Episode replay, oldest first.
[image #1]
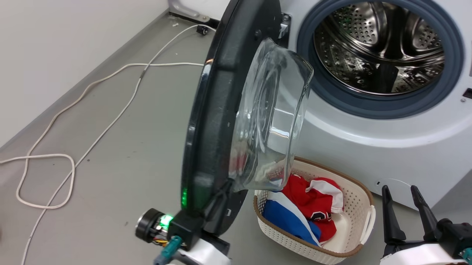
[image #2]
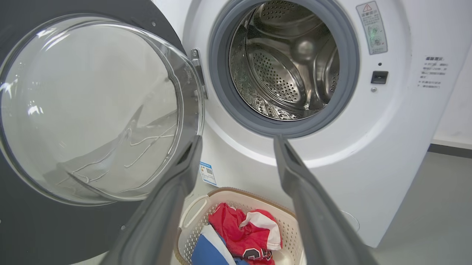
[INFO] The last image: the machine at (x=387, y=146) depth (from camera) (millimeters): 338
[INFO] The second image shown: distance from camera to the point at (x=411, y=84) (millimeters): 274
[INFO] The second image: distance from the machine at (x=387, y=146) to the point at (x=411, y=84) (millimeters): 123
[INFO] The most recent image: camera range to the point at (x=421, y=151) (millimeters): 310
